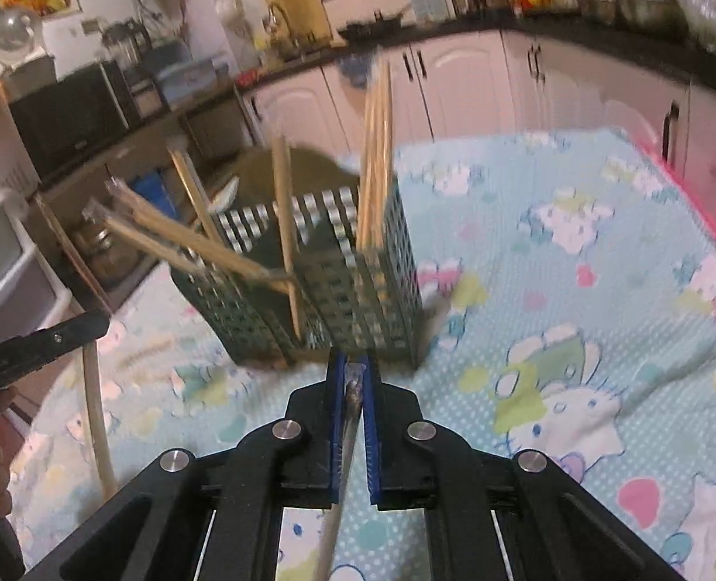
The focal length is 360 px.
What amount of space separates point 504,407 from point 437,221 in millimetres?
242

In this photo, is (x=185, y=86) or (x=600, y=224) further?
(x=185, y=86)

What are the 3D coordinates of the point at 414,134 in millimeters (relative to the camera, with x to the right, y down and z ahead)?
(267, -725, 1555)

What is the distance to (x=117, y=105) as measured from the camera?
853 mm

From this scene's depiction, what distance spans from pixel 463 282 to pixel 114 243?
3.158 ft

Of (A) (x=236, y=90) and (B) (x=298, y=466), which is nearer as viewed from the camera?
(B) (x=298, y=466)

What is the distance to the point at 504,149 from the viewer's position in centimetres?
49.9

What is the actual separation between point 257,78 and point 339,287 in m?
1.629

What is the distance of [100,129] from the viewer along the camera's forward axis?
80.1 cm

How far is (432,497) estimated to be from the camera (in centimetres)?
6.5

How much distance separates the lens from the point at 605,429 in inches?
6.87

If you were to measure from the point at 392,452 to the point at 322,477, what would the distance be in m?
0.017

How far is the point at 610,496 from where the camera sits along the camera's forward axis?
14.3 cm

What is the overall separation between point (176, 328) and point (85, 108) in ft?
2.950

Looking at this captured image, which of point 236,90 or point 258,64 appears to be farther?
point 258,64

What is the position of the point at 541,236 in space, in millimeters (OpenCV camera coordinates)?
(186, -53, 327)

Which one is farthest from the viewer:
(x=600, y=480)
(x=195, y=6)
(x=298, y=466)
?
(x=195, y=6)

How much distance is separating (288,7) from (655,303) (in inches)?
86.54

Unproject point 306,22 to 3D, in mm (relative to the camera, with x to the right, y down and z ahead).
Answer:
(-292, -1523, 1617)

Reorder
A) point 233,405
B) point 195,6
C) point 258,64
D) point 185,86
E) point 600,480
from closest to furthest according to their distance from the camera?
point 600,480, point 233,405, point 185,86, point 195,6, point 258,64

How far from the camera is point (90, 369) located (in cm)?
17.6

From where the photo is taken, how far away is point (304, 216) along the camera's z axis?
0.928 ft

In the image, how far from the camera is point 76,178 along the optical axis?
71.1cm
